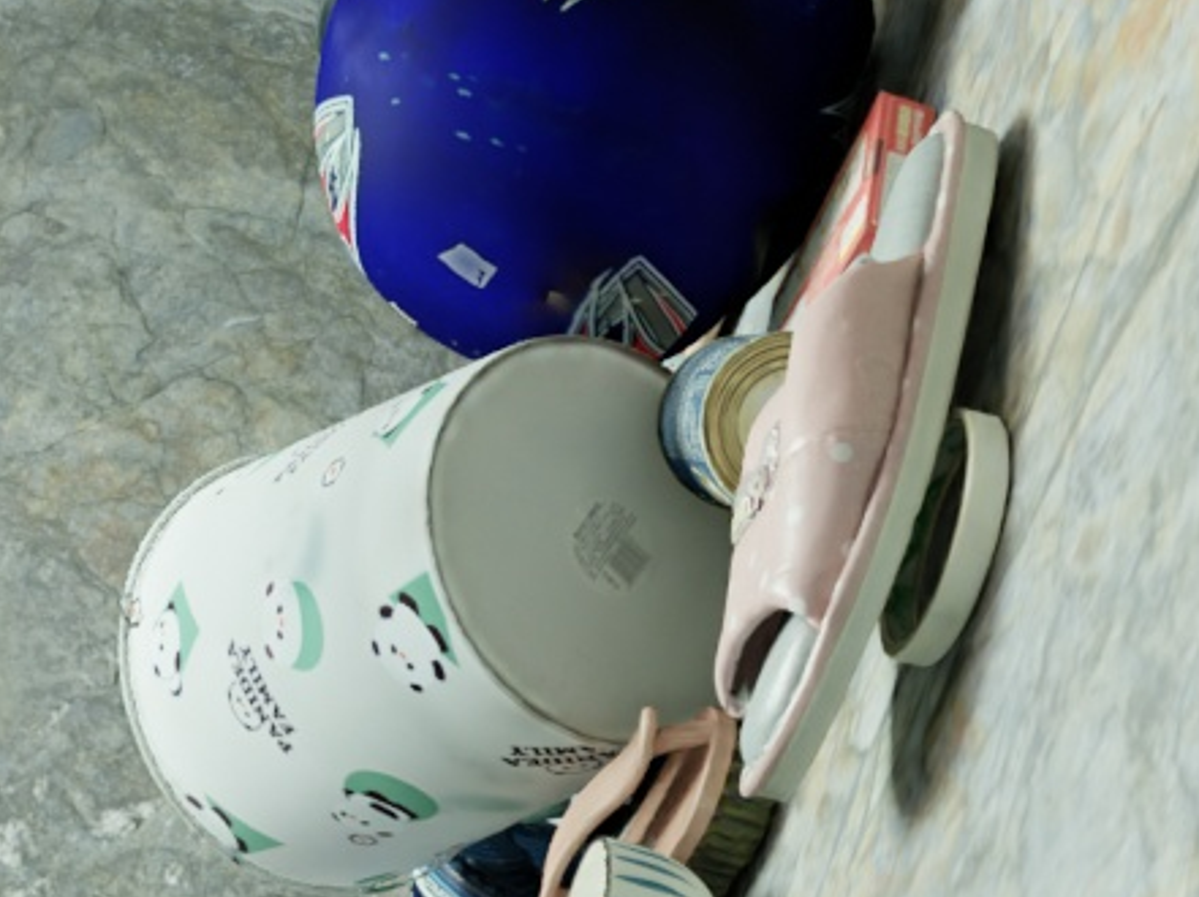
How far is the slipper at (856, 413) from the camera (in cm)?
85.8
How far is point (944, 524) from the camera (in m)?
0.82
